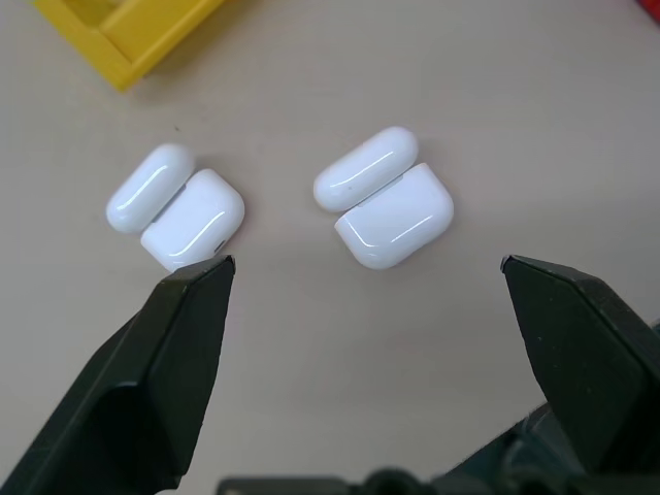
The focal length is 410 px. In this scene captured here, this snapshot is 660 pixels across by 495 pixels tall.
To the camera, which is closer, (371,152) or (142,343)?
(142,343)

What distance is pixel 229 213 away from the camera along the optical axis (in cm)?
19.2

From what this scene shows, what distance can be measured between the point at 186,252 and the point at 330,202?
0.237 ft

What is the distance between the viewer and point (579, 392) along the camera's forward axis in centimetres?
7.2

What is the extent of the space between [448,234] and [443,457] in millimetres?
97

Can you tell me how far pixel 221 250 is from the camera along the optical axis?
0.205 metres

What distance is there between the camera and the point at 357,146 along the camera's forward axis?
205 millimetres

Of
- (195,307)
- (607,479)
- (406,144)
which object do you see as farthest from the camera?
(406,144)

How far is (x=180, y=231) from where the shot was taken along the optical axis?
192 millimetres

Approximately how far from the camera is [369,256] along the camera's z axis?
0.183 meters

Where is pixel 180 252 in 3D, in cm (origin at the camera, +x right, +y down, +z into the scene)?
(-7.1, 0.2, 19.1)

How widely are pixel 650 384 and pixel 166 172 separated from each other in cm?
18.7

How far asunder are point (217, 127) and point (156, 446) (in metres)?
0.186

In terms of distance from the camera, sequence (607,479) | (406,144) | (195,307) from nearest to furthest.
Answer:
(607,479) → (195,307) → (406,144)

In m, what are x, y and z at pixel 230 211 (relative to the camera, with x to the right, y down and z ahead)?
(-0.047, -0.017, 0.192)

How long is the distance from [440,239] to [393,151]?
0.152ft

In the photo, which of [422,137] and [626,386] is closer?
[626,386]

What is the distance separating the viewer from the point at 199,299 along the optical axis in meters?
0.076

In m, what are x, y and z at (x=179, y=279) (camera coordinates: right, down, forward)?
(-0.028, 0.006, 0.075)

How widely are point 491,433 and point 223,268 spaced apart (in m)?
0.138

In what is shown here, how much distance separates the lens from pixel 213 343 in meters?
0.083

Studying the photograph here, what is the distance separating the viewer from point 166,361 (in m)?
0.062

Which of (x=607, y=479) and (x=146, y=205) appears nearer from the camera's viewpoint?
(x=607, y=479)
